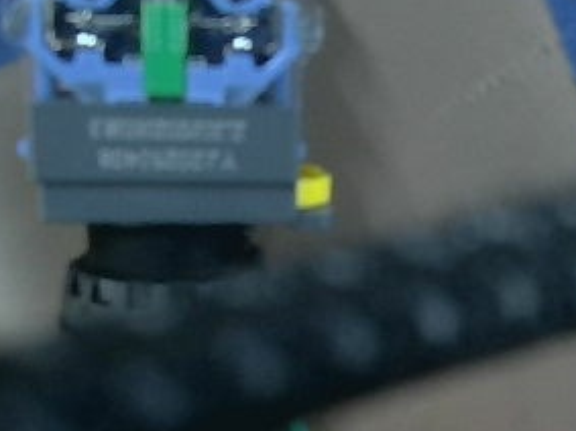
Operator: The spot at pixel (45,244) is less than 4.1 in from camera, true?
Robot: no
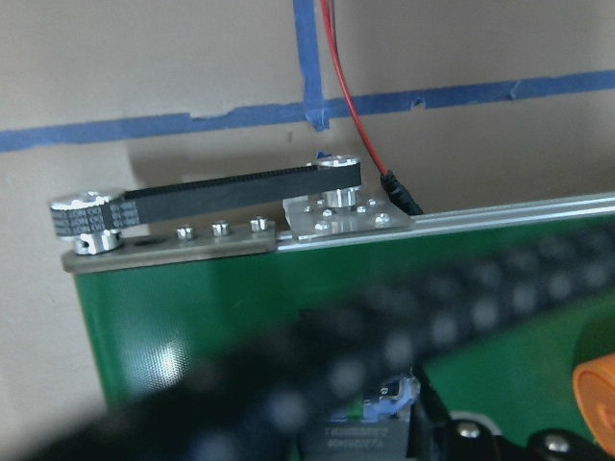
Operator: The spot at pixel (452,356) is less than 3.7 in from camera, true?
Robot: no
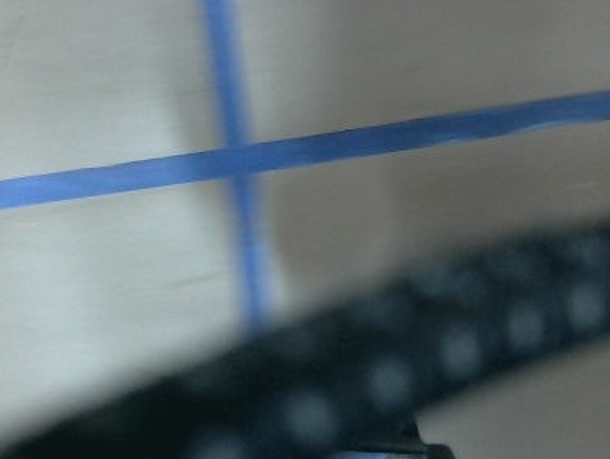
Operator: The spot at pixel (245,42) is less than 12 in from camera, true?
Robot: yes
